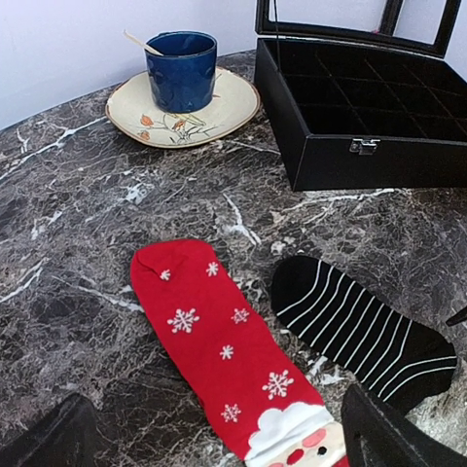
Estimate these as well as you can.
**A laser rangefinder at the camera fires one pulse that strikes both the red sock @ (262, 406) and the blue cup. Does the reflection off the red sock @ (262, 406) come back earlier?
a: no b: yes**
b

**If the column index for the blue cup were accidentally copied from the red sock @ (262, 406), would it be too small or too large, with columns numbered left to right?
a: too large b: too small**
a

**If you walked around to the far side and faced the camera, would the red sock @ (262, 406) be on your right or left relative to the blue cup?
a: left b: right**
a

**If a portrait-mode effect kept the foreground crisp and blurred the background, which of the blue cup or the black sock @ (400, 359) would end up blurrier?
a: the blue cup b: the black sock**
a

